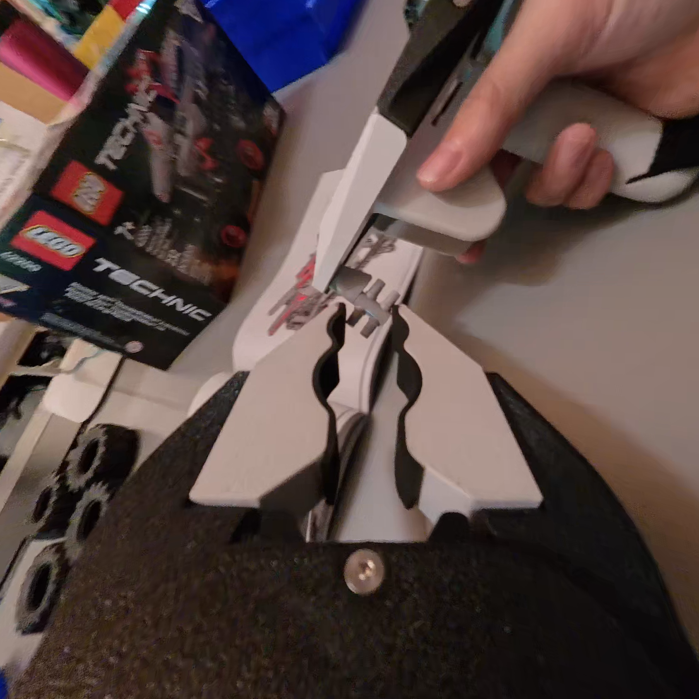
How far apart, point to point, are the surface at (492, 19) and the surface at (285, 459) in mm?

146 mm.

How far apart, point to point, are the surface at (553, 271) and the black lego box seen at (142, 160) in mm?

288 mm.

How far apart, point to point, are the surface at (349, 447) and the surface at (44, 134) in mm?

390 mm.

How far apart, point to point, are the surface at (61, 197) and the surface at (299, 440) in mm?

242 mm.

which one is more distant the black lego box seen at (142, 160) or the surface at (285, 459)

The black lego box seen at (142, 160).

